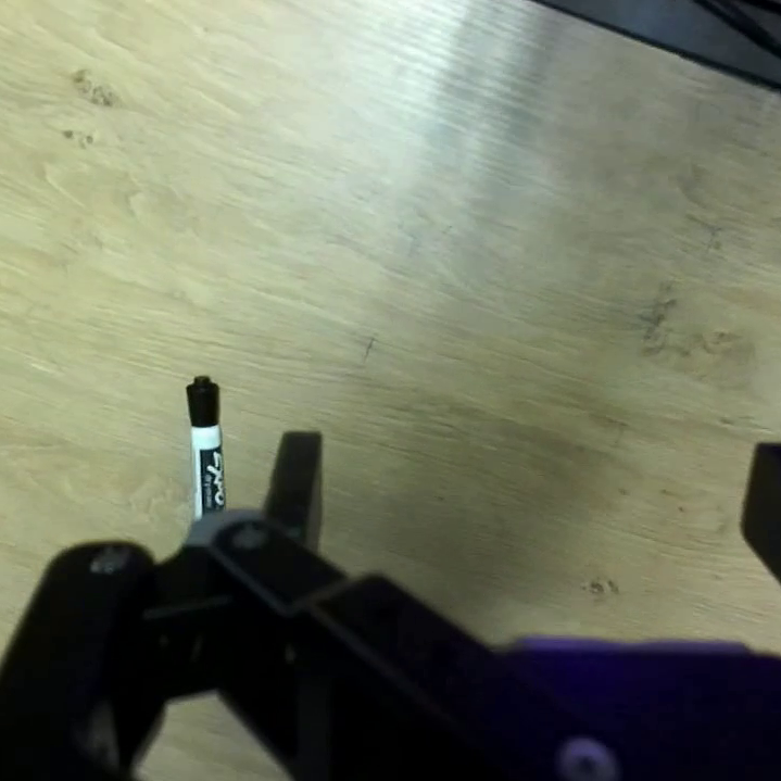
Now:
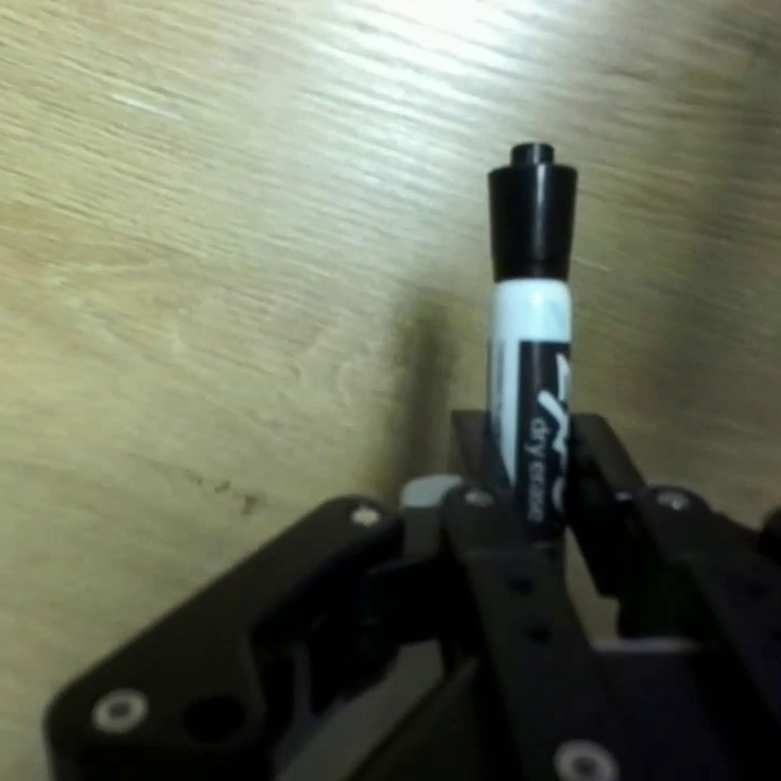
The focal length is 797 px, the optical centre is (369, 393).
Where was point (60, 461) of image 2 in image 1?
[10, 541]
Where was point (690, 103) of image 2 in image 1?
[332, 374]
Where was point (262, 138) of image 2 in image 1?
[106, 386]
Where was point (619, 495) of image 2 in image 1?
on the gripper
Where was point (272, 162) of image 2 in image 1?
[112, 398]
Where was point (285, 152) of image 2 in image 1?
[118, 393]
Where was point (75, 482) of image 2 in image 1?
[19, 552]
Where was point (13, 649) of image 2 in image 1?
out of view
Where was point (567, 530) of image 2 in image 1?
moved
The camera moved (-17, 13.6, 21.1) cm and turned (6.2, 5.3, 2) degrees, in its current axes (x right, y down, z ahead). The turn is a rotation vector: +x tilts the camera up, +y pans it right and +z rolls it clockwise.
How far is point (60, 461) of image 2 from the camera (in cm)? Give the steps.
In image 1: (10, 541)
Lens distortion: small
Without the rotation = (10, 541) rotated by (-6.2, -5.3, -2) degrees = (-87, 657)
Shift in y = 657 - 461 = 196 px
Pixels from centre = 657 - 393 = 264 px
Depth = (focal length * move down - pixels from centre * move ahead) / shift = (797 * 13.6 - 264 * 21.1) / 196 = (10839.2 - 5570.4) / 196 = 5268.8 / 196 = 26.9 cm
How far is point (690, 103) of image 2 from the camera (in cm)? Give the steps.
In image 1: (332, 374)
Lens distortion: small
Without the rotation = (332, 374) rotated by (-6.2, -5.3, -2) degrees = (258, 463)
Shift in x = 258 - 690 = -432 px
Pixels from centre = 258 - 369 = -111 px
Depth = (focal length * move right - pixels from centre * move ahead) / shift = (797 * (-17) - (-111) * 21.1) / (-432) = (-13549 - (-2342.1)) / (-432) = -11206.9 / (-432) = 25.9 cm
